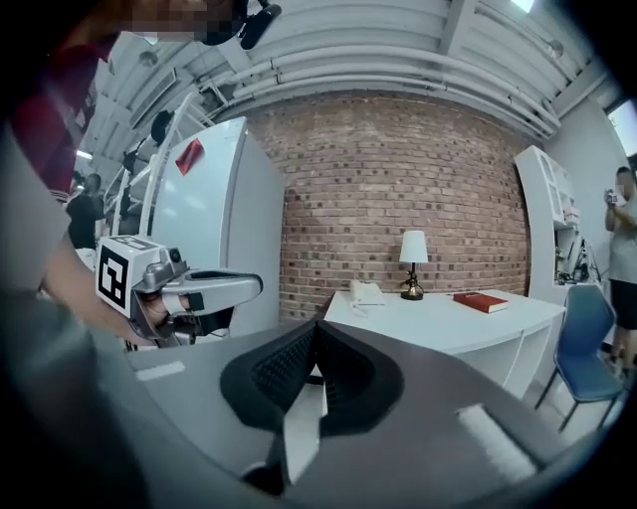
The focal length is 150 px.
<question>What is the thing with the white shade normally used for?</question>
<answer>Giving light</answer>
<question>Would the spot at pixel (333, 244) be more than 70cm from the camera in this shot? Write 1 for yes and 0 for no.</question>
<answer>1</answer>
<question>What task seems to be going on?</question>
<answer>Someone seems to be using hand-held grippers in a room with a desk, perhaps to record a demonstration.</answer>
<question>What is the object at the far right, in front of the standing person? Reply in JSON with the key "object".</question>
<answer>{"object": "blue chair"}</answer>
<question>How far into the scene is the spot @ (412, 260), counting from the camera? Reply in plain English.</question>
<answer>Estimated at 73.5cm.</answer>
